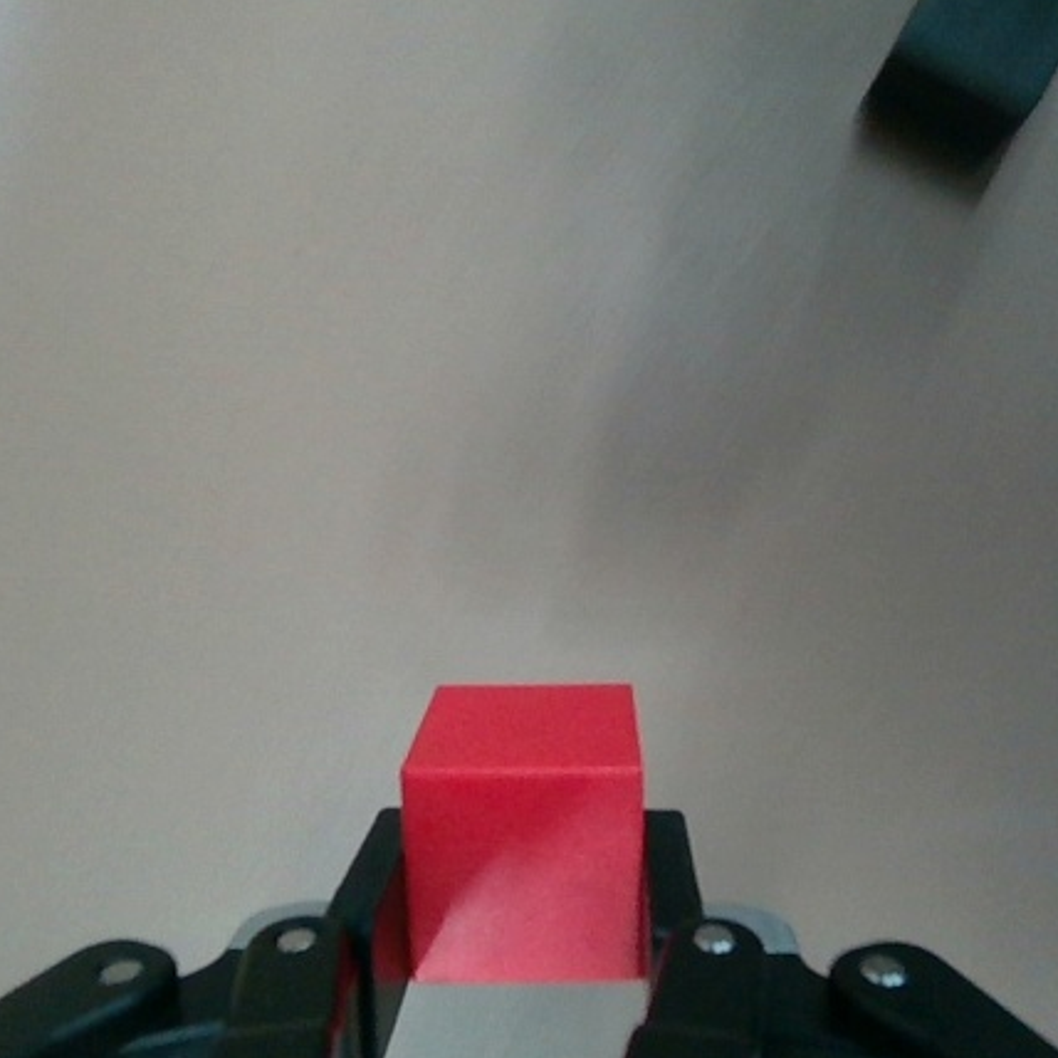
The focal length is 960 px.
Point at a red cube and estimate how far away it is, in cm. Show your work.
Pixel: (527, 829)
Endpoints: (520, 685), (525, 981)
Size in pixels = sqrt((525 - 520)^2 + (981 - 685)^2) = 296 px
Physical size ≈ 4.6 cm
Distance = focal length * physical size / size in pixels = 960 * 4.6 / 296 = 14.9 cm
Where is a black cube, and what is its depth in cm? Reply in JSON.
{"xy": [982, 50], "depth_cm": 22.4}
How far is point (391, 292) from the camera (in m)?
0.265
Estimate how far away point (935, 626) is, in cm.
25.9
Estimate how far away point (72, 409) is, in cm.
27.1
